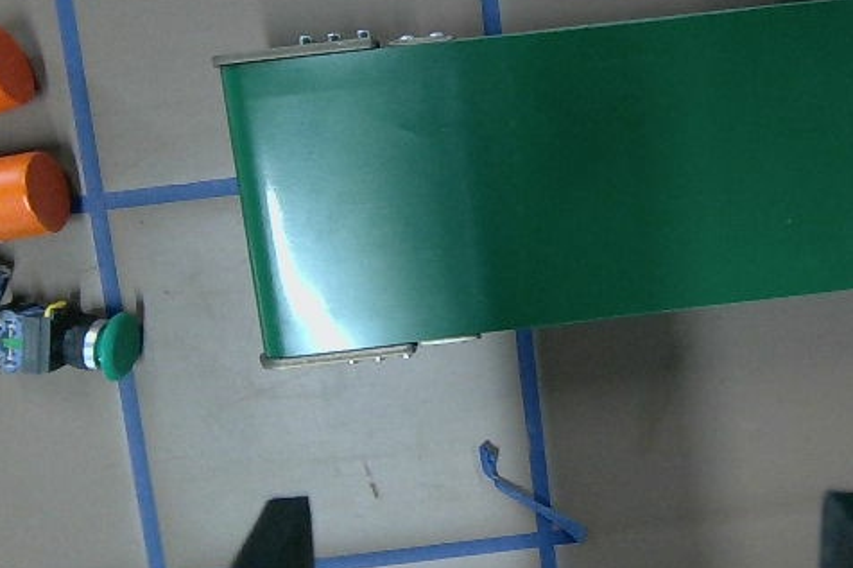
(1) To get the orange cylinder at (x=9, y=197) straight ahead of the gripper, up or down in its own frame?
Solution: Up.
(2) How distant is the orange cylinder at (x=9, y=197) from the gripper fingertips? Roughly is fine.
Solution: About 39 cm.
